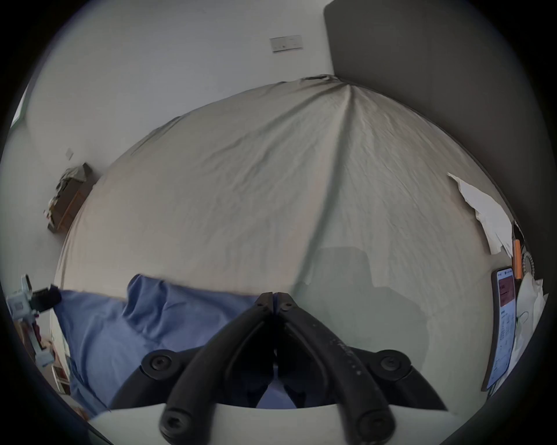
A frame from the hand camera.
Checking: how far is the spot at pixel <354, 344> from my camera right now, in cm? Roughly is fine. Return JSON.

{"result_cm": 10}

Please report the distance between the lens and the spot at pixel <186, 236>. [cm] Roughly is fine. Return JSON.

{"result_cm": 19}

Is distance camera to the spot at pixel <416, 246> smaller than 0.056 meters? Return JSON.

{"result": false}

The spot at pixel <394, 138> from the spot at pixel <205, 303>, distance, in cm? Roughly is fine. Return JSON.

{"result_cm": 37}

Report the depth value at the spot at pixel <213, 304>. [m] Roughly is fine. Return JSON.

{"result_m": 0.14}

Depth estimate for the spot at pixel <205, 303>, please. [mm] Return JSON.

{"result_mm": 139}

